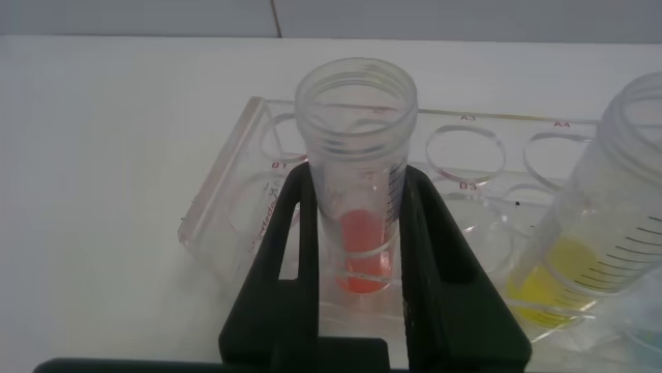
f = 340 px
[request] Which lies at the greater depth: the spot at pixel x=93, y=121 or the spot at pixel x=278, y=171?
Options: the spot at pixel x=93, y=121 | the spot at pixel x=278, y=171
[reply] the spot at pixel x=93, y=121
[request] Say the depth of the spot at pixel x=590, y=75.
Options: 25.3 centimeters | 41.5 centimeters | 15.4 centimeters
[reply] 25.3 centimeters
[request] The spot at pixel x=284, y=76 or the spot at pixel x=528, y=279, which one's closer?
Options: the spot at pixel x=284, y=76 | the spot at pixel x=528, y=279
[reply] the spot at pixel x=528, y=279
